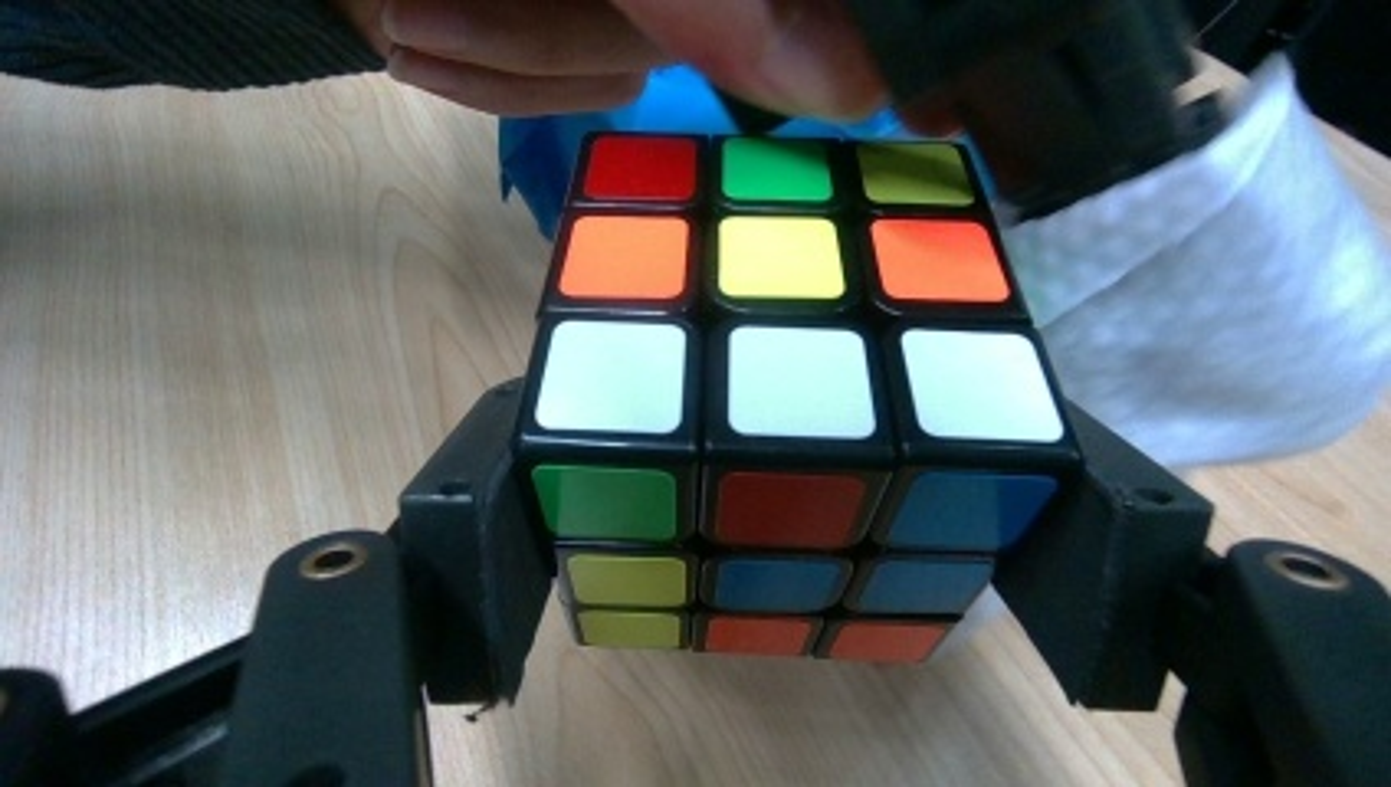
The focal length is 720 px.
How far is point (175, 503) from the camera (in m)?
0.167
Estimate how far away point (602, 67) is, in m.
0.120
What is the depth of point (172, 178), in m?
0.238
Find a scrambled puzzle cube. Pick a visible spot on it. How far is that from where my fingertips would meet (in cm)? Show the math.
Where the fingertips would meet: pixel (750, 434), depth ≈ 11.2 cm
Scrambled puzzle cube: pixel (795, 434), depth ≈ 7.0 cm
Ahead = object depth − fingertip depth = 7.0 − 11.2 = -4.2 cm
Right of the fingertips ≈ 0.1 cm
Down from the fingertips ≈ -0.2 cm
Straight-line distance = √(ahead² + right² + down²) = √((-4.2)² + 0.1² + (-0.2)²) = 4.2 cm
